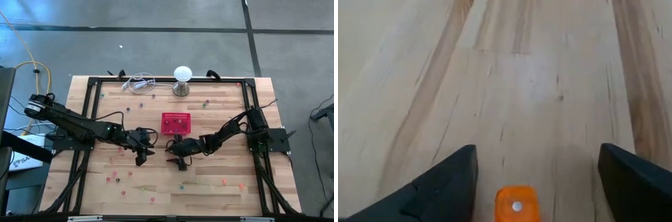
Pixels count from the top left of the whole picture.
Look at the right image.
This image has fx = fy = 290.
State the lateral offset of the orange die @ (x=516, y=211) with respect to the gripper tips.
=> Left by 10 mm.
